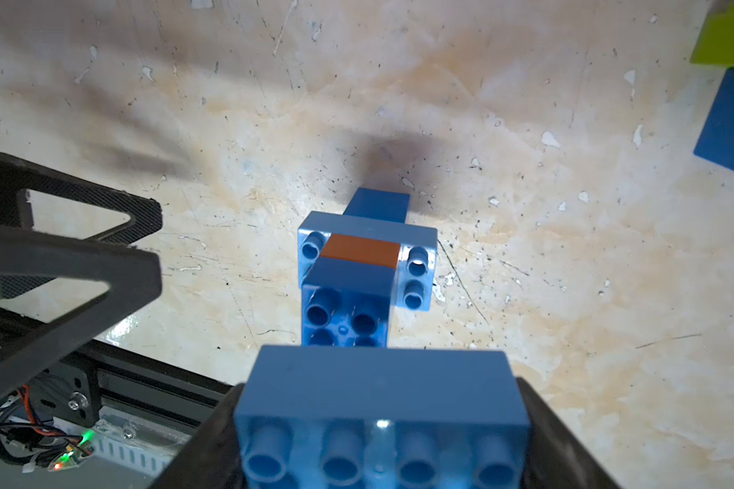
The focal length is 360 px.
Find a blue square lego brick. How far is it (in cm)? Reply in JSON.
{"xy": [347, 287], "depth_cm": 12.5}
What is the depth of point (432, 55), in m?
0.18
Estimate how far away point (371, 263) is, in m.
0.14
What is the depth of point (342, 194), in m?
0.22
